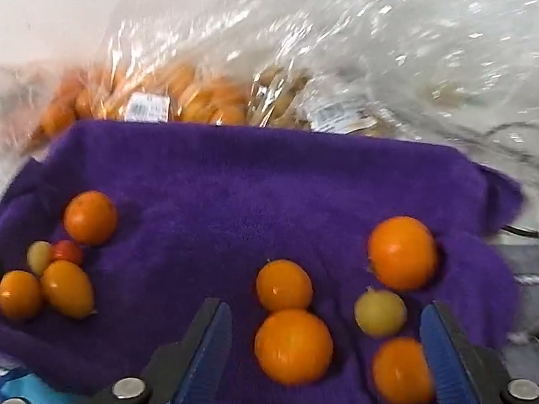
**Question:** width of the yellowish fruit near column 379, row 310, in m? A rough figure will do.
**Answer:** Something like 0.03 meters.

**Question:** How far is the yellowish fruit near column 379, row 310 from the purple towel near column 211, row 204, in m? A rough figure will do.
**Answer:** roughly 0.15 meters

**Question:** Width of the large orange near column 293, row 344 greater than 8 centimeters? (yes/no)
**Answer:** No.

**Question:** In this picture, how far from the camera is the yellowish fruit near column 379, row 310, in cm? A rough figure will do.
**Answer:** Maybe 21 centimeters.

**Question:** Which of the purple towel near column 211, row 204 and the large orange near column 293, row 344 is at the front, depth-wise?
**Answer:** Should be the large orange.

